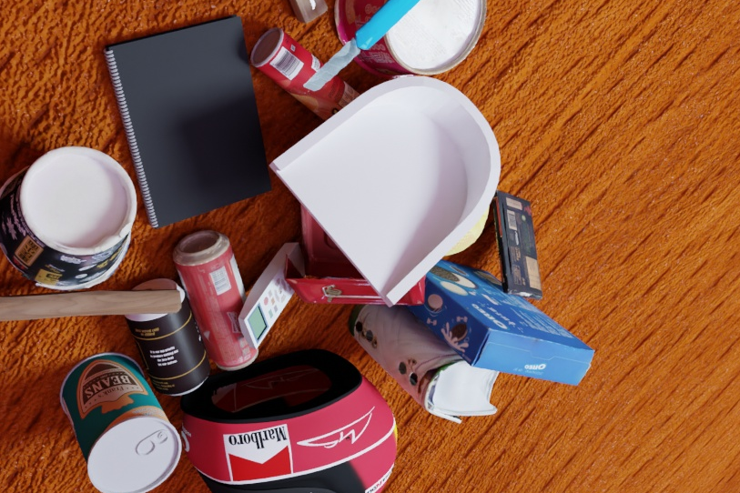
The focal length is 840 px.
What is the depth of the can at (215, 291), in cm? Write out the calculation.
Edge pixels: (195, 231), (240, 369)
Actual size parallel to the image plane: about 17.1 cm
Apparent size = sqrt((240 - 195)^2 + (369 - 231)^2) = 145 px
Depth = focal length * actual size / apparent size = 840 * 17.1 / 145 = 99.1 cm
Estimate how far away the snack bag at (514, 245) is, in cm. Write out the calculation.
Edge pixels: (510, 194), (523, 297)
Actual size parallel to the image plane: about 14.5 cm
Apparent size = sqrt((523 - 510)^2 + (297 - 194)^2) = 104 px
Depth = focal length * actual size / apparent size = 840 * 14.5 / 104 = 117.1 cm
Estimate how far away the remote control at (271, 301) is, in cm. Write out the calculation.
Edge pixels: (299, 246), (242, 332)
Actual size parallel to the image plane: about 12.5 cm
Apparent size = sqrt((299 - 242)^2 + (332 - 246)^2) = 103 px
Depth = focal length * actual size / apparent size = 840 * 12.5 / 103 = 101.9 cm
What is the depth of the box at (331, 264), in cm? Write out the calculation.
Edge pixels: (301, 229), (423, 301)
Actual size parallel to the image plane: about 17.1 cm
Apparent size = sqrt((423 - 301)^2 + (301 - 229)^2) = 142 px
Depth = focal length * actual size / apparent size = 840 * 17.1 / 142 = 101.2 cm
